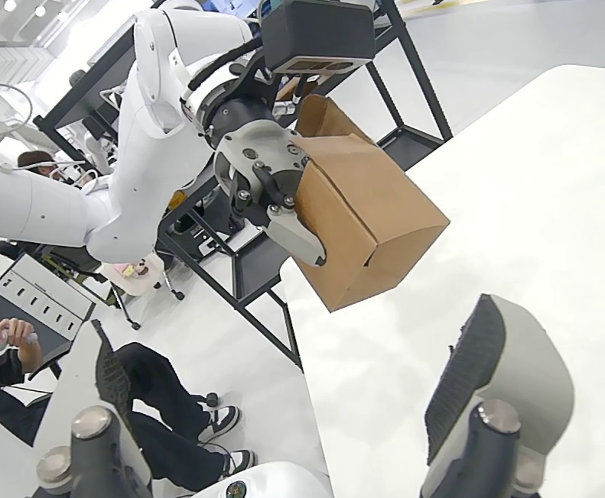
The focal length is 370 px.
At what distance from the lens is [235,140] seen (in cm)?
29.4

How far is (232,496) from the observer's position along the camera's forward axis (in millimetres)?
640

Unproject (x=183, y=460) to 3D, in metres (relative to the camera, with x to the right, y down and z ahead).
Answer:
(-0.311, 0.550, 0.894)

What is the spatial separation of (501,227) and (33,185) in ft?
1.85

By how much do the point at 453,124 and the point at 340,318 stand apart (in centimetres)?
182.1

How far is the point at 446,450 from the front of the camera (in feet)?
0.25

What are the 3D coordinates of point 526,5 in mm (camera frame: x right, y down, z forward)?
(1485, -1619, 2535)

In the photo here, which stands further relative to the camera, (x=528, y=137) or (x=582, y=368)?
(x=528, y=137)

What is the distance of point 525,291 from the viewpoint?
376mm

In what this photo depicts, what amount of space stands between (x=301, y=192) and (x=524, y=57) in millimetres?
2371

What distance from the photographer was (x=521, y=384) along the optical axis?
79 millimetres

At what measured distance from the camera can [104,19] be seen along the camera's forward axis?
499.8 centimetres

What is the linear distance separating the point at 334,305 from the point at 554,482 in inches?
8.07

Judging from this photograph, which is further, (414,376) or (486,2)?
(486,2)

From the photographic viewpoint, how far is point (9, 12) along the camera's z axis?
435.1 cm

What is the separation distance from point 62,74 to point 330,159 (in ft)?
20.34

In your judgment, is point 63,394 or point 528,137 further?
point 528,137

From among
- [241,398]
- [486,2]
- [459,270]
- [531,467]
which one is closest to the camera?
[531,467]

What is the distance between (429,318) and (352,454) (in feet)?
0.56

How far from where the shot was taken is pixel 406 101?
253.5cm

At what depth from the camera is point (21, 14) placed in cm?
443.7

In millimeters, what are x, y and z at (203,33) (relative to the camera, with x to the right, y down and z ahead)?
(-90, -188, 340)

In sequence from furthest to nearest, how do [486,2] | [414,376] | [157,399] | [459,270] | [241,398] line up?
[486,2] → [241,398] → [157,399] → [459,270] → [414,376]
